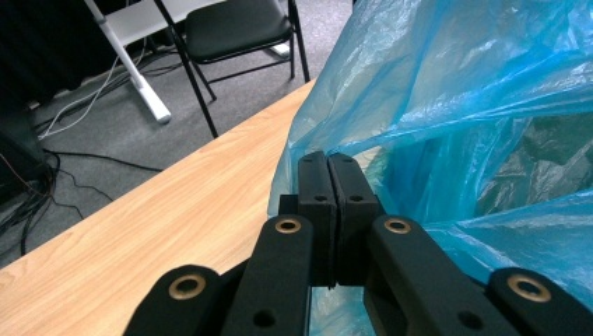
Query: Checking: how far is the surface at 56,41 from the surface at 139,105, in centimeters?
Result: Around 54.6 centimeters.
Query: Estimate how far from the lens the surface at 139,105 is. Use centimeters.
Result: Around 162.3 centimeters.
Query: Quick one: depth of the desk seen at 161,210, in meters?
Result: Around 0.403 meters.
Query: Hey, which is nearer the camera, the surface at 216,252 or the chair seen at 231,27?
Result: The surface at 216,252.
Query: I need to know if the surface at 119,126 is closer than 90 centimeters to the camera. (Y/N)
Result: N.
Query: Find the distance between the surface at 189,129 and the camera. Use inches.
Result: Around 56.6 inches.
